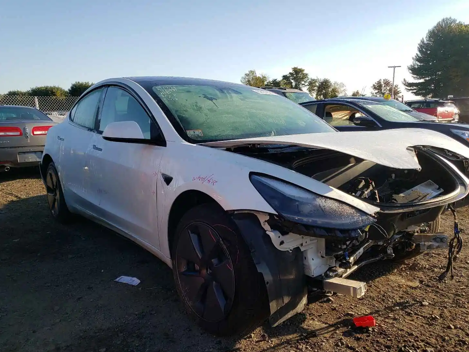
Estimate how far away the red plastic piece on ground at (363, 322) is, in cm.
233.2
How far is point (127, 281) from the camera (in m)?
3.11
